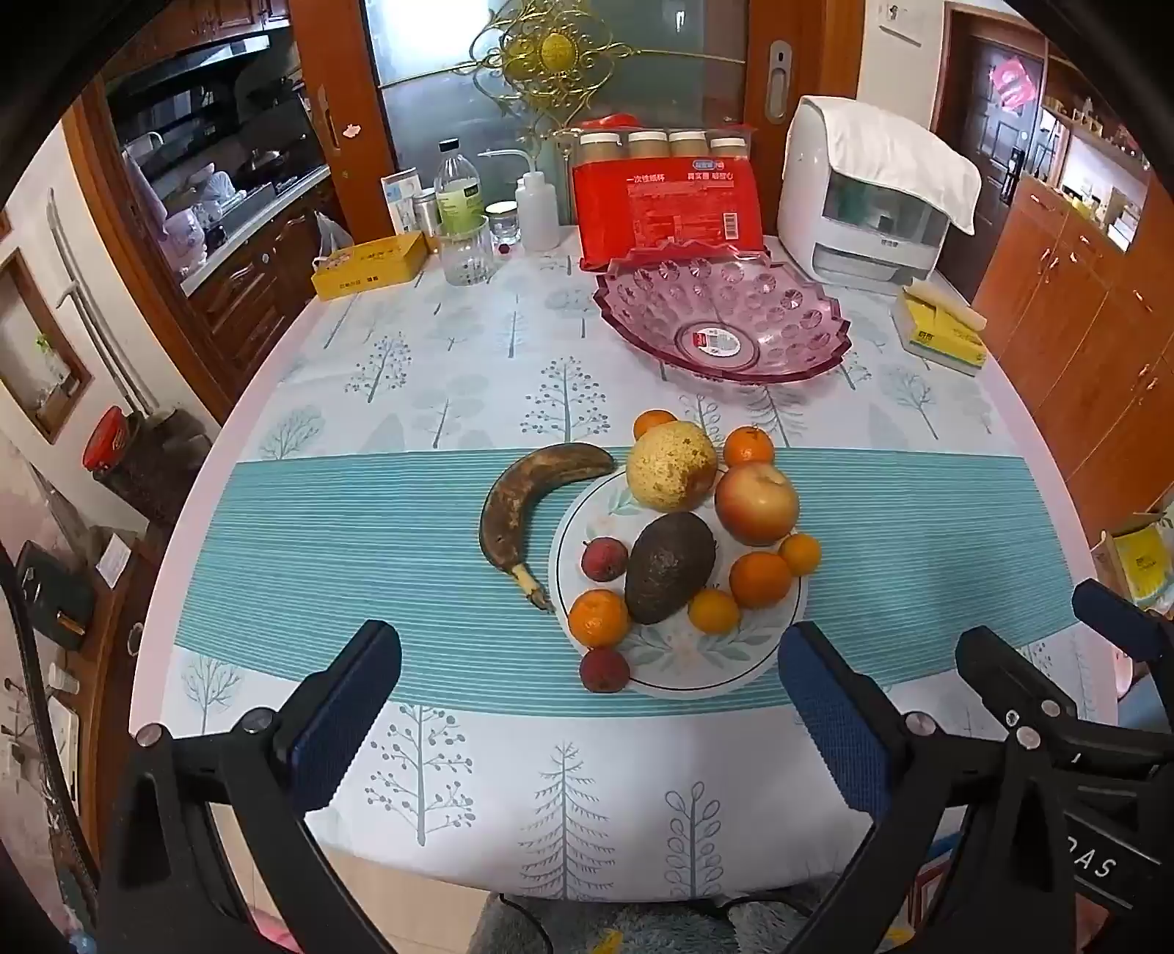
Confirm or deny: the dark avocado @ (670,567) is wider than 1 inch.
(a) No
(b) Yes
(b)

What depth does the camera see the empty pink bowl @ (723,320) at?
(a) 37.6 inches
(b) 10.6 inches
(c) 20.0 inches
(c)

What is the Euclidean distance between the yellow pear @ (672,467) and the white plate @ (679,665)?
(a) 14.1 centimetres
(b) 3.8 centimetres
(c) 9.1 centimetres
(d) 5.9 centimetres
(a)

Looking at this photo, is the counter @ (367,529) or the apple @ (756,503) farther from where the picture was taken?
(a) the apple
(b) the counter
(b)

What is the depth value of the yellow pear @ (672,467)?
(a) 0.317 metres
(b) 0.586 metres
(a)

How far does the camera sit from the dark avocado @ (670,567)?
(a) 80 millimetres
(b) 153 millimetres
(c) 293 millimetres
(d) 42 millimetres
(c)

